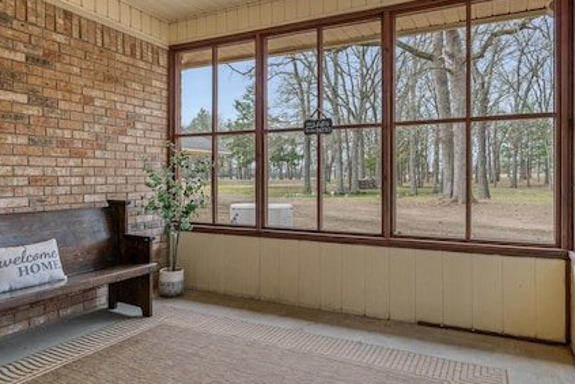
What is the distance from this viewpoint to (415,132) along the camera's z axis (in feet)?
12.6

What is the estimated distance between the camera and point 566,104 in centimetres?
323

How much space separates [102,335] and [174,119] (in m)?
2.49

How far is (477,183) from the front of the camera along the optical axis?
363 centimetres

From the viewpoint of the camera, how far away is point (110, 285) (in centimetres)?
416

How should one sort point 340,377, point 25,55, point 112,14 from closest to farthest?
1. point 340,377
2. point 25,55
3. point 112,14

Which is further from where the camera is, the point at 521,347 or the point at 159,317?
the point at 159,317

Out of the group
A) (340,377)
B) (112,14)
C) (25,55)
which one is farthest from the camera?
(112,14)

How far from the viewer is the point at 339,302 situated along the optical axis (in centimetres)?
408

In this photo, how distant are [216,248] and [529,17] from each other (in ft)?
11.9

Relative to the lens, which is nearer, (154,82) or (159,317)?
(159,317)

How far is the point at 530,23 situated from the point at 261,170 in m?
2.74

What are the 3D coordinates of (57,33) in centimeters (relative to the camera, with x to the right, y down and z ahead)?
(-201, -139, 370)

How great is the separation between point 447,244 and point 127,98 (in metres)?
3.39

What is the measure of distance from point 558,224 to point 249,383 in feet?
8.34

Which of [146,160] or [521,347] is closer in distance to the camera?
[521,347]

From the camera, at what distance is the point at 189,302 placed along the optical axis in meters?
4.38

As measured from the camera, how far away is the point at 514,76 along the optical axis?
3.50m

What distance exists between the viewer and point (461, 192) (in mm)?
3667

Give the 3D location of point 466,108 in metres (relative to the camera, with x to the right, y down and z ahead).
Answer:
(1.50, -0.70, 3.58)

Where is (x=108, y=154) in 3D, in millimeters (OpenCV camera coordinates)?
(-1757, -372, 4213)

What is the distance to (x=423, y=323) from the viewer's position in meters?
3.72

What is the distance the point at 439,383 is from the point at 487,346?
0.78 meters
